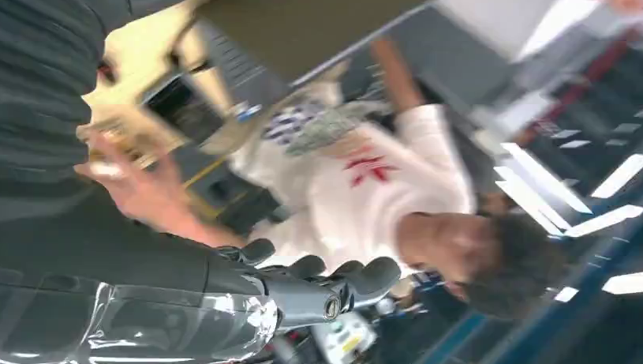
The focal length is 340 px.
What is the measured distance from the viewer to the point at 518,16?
0.570 m

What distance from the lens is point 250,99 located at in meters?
0.600

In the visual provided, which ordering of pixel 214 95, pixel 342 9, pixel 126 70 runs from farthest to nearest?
pixel 214 95 → pixel 126 70 → pixel 342 9

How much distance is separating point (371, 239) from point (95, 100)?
501mm

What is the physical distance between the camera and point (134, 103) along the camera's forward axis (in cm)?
46.5

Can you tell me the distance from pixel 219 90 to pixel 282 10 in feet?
0.775

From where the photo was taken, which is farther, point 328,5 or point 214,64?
point 214,64

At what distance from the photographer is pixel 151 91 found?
461 millimetres

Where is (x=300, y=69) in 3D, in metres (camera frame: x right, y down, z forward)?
(-0.016, -0.089, 0.270)

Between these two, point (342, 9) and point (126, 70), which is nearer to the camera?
point (342, 9)

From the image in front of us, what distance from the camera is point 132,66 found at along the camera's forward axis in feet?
1.384

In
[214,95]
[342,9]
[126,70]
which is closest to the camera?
[342,9]

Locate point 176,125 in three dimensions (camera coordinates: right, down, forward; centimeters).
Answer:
(-22.7, -8.9, 52.8)

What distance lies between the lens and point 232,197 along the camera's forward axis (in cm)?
245.2

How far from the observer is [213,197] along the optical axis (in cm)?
229.1

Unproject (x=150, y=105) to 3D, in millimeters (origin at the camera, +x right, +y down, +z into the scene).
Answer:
(-239, -107, 470)

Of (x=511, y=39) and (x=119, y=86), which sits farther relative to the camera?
(x=511, y=39)

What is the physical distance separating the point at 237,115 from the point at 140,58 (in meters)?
0.208

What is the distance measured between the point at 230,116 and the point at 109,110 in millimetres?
209

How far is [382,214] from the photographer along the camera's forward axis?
673mm

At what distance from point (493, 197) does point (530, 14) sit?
153.3 cm

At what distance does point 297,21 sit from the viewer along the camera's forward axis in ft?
1.066

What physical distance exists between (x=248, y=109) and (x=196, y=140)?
0.107 meters
